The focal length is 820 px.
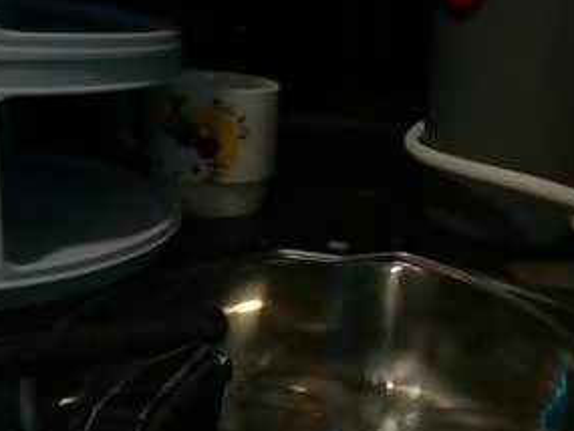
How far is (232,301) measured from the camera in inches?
8.94

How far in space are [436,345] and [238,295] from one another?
0.058 meters

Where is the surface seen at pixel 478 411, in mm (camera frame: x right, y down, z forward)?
(54, 55, 229)

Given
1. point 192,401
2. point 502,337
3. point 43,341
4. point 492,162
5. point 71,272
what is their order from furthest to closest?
1. point 492,162
2. point 71,272
3. point 502,337
4. point 43,341
5. point 192,401

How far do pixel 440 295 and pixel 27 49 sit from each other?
21.5cm

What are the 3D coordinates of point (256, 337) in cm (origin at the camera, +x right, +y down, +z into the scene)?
(-0.8, 3.3, 23.1)

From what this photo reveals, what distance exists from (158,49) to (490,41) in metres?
0.199

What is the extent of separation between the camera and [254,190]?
0.537 meters

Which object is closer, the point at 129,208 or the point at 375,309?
the point at 375,309

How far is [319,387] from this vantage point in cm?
23.6

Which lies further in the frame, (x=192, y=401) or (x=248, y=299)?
(x=248, y=299)

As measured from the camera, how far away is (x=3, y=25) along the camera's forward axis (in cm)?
36.2

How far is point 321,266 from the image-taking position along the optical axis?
9.29 inches

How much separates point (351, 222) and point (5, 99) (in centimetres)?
24.2

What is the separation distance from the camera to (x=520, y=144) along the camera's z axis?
0.502m

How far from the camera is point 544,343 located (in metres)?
0.221

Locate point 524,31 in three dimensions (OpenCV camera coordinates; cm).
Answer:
(14.1, -11.1, 48.5)

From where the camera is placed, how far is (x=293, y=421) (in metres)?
0.234

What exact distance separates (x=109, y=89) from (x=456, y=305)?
0.726ft

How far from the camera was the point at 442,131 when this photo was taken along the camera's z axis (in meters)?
0.526

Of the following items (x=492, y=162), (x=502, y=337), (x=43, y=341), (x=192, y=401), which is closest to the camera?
(x=192, y=401)

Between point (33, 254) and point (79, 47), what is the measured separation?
0.318ft

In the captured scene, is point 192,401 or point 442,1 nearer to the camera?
point 192,401
